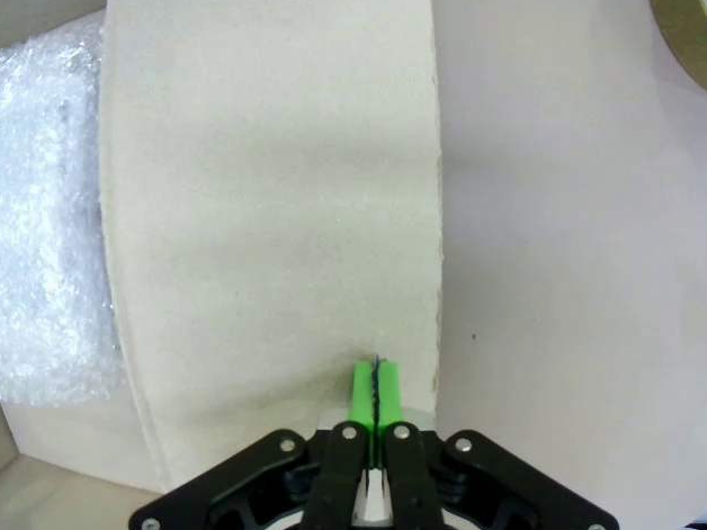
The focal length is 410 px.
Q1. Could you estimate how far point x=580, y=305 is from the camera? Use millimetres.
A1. Around 209 millimetres.

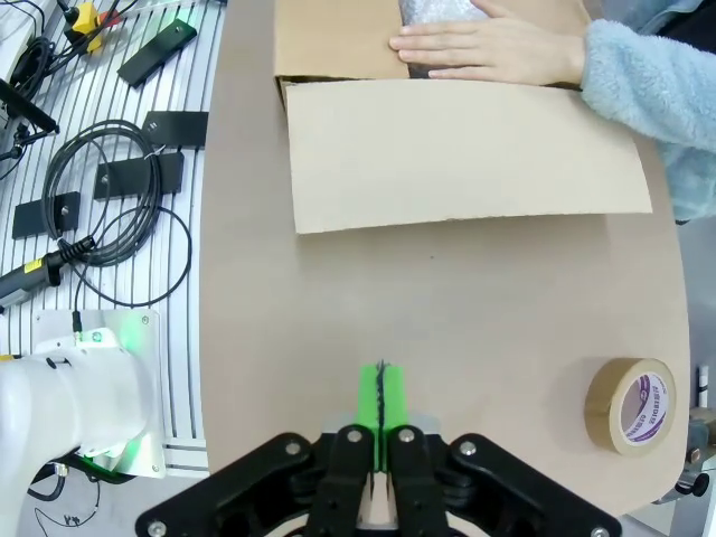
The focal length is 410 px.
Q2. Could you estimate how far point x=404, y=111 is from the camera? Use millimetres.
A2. Around 305 millimetres.

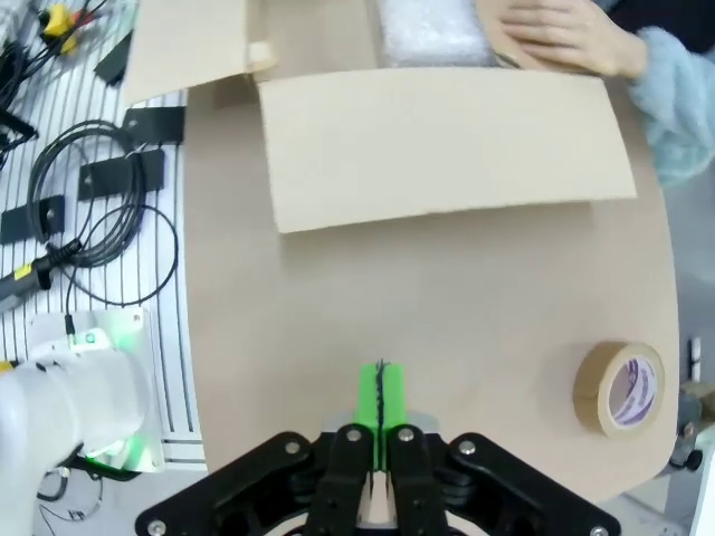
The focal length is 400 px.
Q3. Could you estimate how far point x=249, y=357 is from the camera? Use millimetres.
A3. Around 372 millimetres.

